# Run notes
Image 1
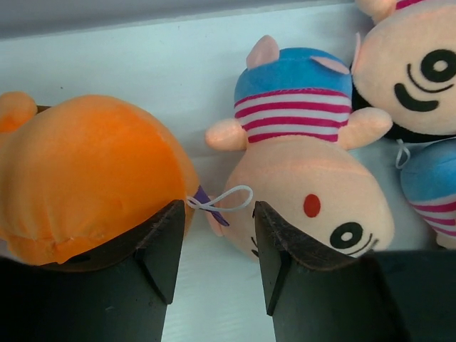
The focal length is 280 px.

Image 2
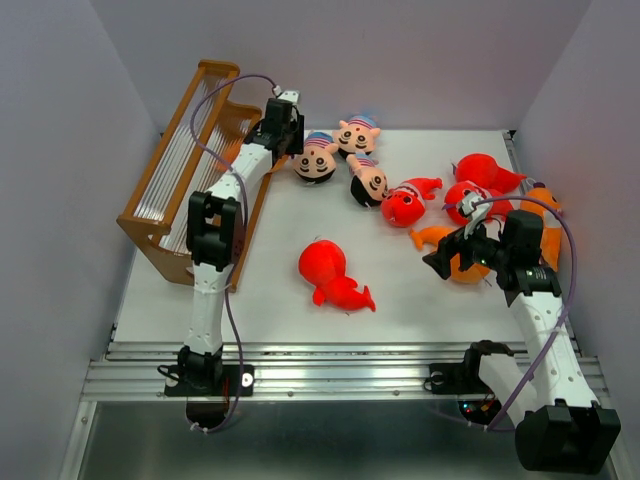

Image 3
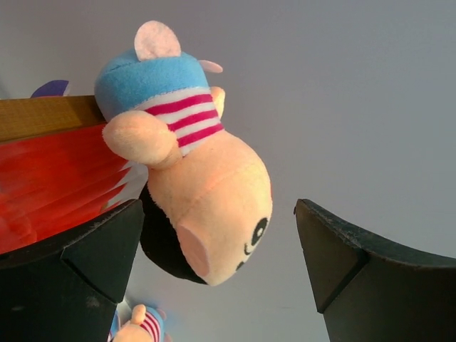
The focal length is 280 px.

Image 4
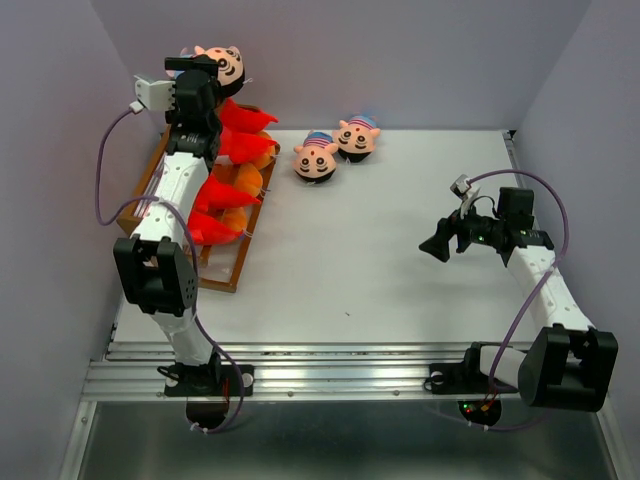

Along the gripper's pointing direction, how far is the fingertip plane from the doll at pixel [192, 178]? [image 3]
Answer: 0.020 meters
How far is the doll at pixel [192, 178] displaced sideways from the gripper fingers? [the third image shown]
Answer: Left by 0.016 meters
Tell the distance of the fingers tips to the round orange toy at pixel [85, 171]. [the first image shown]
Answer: 0.069 meters
